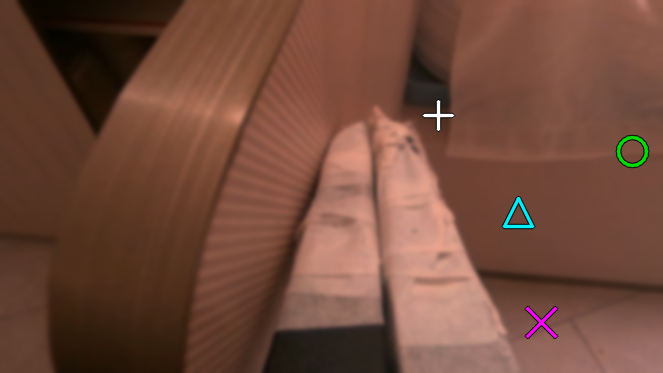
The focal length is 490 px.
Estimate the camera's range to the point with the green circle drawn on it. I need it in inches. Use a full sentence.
The distance from the camera to the point with the green circle drawn on it is 24.9 inches.

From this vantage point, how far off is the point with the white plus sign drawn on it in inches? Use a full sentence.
In this image, the depth of the point with the white plus sign drawn on it is roughly 26.7 inches.

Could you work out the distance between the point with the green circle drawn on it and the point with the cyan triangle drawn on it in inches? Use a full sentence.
From the point with the green circle drawn on it to the point with the cyan triangle drawn on it it is 7.8 inches.

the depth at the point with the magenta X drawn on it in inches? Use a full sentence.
The z-distance from the camera to the point with the magenta X drawn on it is 37.9 inches.

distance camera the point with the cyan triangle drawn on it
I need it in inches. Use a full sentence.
The distance between the lens and the point with the cyan triangle drawn on it is 30.7 inches.

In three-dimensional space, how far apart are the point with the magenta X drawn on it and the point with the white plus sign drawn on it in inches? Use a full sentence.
The vector from the point with the magenta X drawn on it to the point with the white plus sign drawn on it has a length of 21.0 inches.

